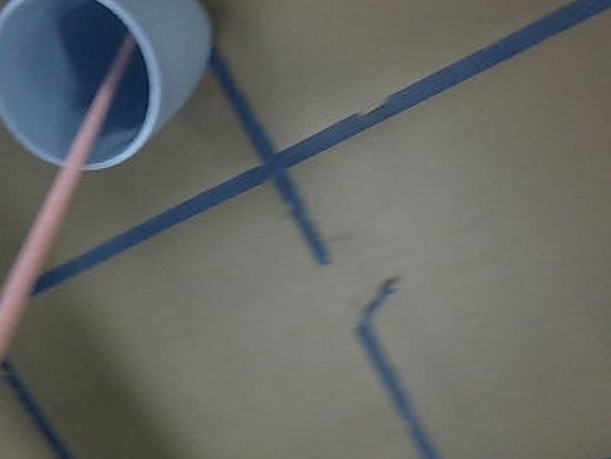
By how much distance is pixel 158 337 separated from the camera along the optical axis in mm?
500

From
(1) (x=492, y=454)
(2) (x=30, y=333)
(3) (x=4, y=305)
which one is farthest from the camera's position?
(2) (x=30, y=333)

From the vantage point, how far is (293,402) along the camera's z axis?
49.7cm

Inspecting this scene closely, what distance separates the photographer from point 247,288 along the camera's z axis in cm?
47.3

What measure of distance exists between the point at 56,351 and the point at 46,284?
4.9 centimetres

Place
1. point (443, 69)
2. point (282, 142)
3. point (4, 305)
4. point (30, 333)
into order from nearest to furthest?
point (4, 305) < point (443, 69) < point (282, 142) < point (30, 333)

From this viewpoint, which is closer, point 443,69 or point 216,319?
point 443,69

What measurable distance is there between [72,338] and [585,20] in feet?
1.145

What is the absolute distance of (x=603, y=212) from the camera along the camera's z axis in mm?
414

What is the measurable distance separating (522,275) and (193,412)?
0.223m

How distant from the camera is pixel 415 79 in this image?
1.334ft

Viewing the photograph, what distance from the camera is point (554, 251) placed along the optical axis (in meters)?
0.427

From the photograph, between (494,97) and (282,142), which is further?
(282,142)

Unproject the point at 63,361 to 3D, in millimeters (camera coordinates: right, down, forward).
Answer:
(-159, 87, 525)

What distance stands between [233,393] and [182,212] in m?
0.122

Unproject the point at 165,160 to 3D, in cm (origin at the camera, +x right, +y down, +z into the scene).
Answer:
(-7.8, -3.9, 45.2)

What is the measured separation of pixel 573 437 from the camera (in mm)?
467

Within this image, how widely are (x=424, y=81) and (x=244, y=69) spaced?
0.301ft

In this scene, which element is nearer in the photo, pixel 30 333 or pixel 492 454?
pixel 492 454

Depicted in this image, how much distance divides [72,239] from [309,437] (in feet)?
0.623

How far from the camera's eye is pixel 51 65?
370mm

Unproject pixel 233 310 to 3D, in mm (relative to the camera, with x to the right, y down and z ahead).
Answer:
(-43, 48, 481)

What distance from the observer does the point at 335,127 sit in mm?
424
